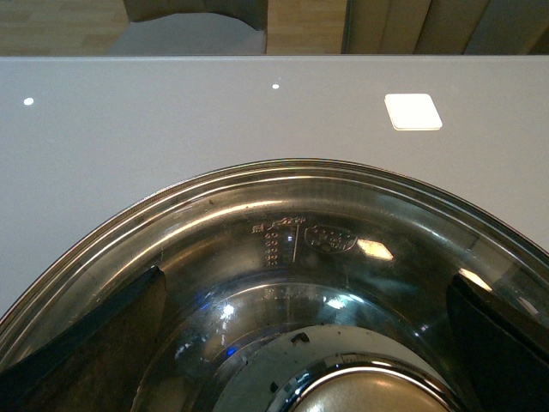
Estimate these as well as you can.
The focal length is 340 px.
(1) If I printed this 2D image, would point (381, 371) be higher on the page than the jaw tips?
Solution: no
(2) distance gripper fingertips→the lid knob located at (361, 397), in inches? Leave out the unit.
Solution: 1.6
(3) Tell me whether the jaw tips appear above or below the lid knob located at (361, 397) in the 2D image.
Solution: above
